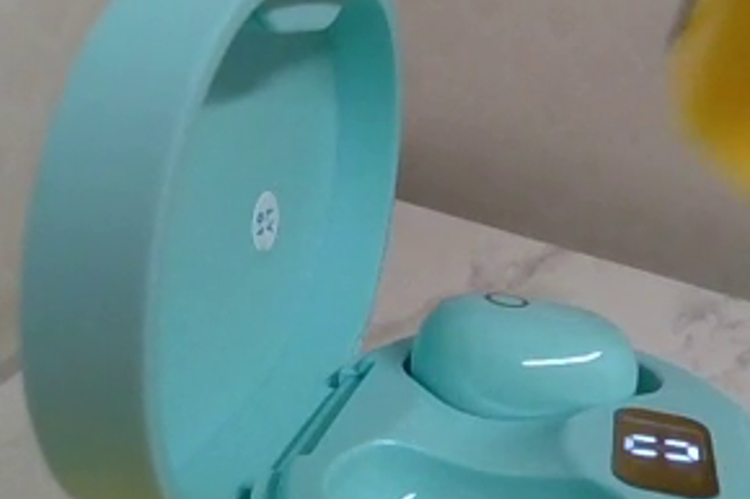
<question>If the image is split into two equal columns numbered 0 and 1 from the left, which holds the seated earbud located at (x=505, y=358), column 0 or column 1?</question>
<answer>Column 1.</answer>
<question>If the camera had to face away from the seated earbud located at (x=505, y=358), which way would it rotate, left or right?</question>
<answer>Left.</answer>
